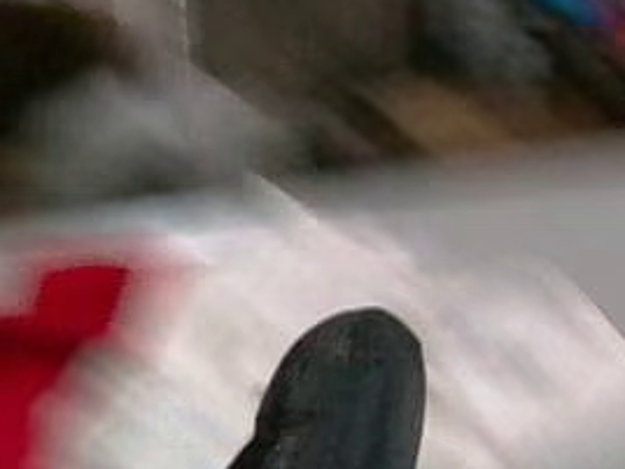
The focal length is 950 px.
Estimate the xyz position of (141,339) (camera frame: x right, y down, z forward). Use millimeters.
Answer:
(-82, 52, 491)

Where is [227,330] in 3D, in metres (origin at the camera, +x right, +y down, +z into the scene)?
(-0.041, 0.048, 0.496)

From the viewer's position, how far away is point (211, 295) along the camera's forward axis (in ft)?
1.756

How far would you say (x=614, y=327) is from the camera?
564mm

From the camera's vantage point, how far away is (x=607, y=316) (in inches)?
22.98

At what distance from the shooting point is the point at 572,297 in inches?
23.85

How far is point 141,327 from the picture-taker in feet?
1.647

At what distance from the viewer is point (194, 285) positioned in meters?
0.547

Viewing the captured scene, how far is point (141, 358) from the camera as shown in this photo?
471 millimetres

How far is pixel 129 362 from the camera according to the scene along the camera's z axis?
47.1 centimetres

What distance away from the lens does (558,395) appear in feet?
1.633
